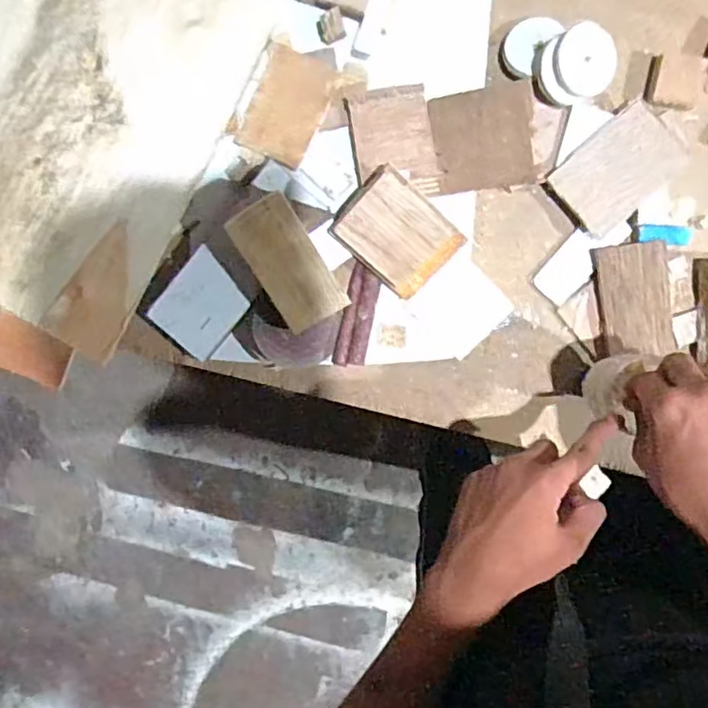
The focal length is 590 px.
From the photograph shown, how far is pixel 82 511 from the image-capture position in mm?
1392

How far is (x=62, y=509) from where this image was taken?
54.74 inches

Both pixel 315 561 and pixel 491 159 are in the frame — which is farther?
pixel 315 561

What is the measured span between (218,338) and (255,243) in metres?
0.104

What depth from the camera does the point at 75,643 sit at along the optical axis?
145.9 cm

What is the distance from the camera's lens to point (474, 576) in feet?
1.369

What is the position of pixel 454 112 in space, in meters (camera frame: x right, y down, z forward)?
(0.088, -0.210, 0.515)

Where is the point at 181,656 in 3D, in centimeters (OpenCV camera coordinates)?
(-41.3, 72.6, 141.6)

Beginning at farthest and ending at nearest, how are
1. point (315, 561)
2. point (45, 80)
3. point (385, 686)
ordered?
point (315, 561) → point (45, 80) → point (385, 686)

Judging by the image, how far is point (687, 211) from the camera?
52.9cm

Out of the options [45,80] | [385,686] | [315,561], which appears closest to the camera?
[385,686]

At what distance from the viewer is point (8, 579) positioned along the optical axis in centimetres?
143.5

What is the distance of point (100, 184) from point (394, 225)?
0.849 ft

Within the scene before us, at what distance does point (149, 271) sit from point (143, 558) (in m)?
1.082

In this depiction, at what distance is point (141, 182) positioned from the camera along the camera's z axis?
0.517 m

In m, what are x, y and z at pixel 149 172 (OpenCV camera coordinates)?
(-0.179, -0.159, 0.518)

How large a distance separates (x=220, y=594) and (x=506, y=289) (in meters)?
1.161

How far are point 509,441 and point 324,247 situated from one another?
9.93 inches

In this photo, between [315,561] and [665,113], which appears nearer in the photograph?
[665,113]

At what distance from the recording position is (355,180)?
0.547 metres

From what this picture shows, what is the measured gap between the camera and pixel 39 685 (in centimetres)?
146.3

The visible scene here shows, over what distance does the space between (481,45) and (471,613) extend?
0.470 meters

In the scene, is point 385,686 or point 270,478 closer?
point 385,686
